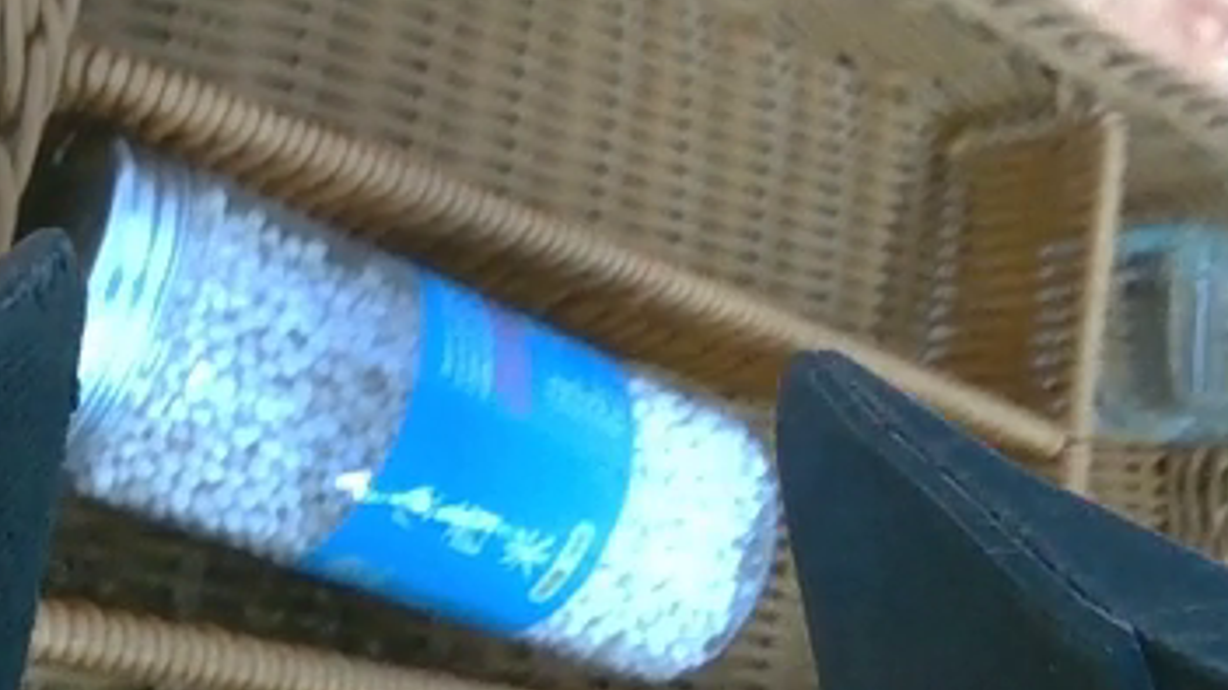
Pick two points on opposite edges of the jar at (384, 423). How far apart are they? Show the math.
Real size ≈ 5.6 cm
Edges: (328, 577), (438, 278)
Apparent size = √((438 − 328)² + (577 − 278)²) = 319 px
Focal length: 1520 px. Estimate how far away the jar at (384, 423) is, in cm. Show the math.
Distance = focal length × real size / apparent size = 1520 × 5.6 / 319 = 26.7 cm
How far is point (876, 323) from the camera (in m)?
0.406
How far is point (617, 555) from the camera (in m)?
0.281
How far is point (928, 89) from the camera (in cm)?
40.6
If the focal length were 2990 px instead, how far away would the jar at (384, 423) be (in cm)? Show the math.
Distance = focal length × real size / apparent size = 2990 × 5.6 / 319 = 52.5 cm
